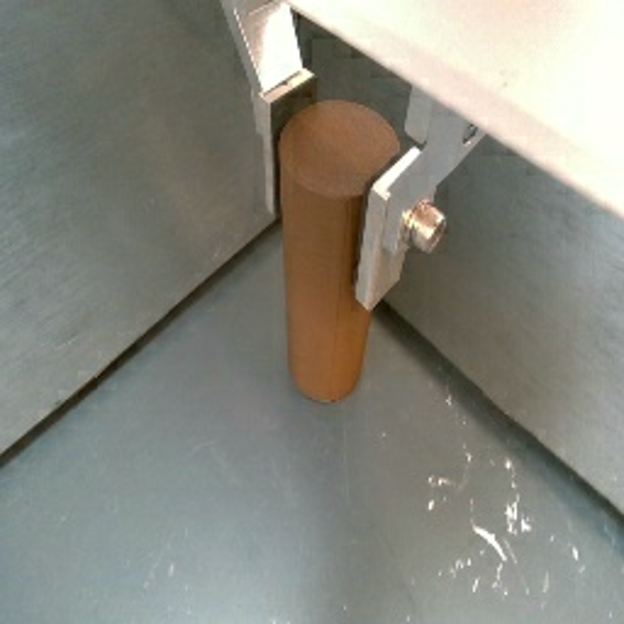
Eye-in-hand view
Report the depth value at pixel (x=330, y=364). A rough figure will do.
approx. 7 inches
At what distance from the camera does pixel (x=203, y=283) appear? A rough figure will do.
approx. 9 inches
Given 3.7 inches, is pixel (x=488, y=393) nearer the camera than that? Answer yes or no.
no
